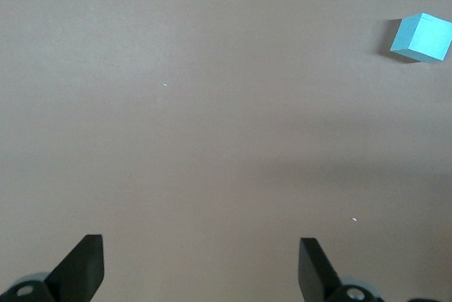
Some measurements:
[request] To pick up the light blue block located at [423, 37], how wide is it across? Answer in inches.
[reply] ~3.3 inches
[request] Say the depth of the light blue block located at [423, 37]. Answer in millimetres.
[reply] ~526 millimetres
